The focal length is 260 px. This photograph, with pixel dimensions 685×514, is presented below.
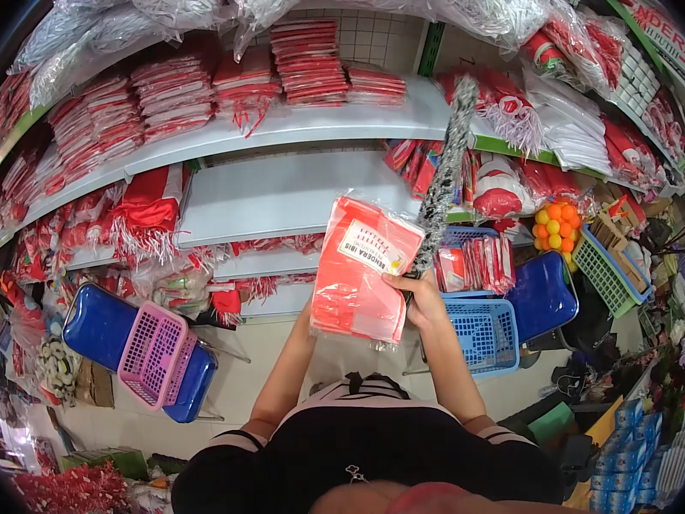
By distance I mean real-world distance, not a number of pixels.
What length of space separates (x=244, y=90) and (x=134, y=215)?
1.804ft

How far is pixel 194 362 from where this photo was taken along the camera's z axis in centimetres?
92.4

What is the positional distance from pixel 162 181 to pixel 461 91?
2.871ft

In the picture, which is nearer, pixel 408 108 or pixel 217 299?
pixel 408 108

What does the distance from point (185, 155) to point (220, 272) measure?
699mm

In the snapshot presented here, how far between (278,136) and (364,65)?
363mm

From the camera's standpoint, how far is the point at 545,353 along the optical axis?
1.259 m

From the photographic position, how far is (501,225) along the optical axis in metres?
1.076

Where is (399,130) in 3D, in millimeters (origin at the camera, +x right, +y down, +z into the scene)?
(128, -287, 540)

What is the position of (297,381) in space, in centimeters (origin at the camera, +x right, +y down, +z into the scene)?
(-7.9, 21.8, 42.2)

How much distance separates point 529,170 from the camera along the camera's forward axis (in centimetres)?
82.8

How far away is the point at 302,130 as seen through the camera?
51.3cm

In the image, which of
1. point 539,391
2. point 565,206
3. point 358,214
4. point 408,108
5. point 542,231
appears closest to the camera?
point 358,214

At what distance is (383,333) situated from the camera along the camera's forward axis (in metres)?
0.366

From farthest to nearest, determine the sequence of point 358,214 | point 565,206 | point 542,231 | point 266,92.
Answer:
1. point 542,231
2. point 565,206
3. point 266,92
4. point 358,214

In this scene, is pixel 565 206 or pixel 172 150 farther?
pixel 565 206

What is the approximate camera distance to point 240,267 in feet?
3.682

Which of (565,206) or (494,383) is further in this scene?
(494,383)

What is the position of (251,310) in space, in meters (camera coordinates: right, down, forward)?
(-0.514, 0.300, 1.405)

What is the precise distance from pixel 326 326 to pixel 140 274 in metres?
1.191

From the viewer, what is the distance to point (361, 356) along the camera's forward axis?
138.2 centimetres

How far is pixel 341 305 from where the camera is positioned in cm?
37.3

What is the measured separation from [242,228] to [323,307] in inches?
21.37
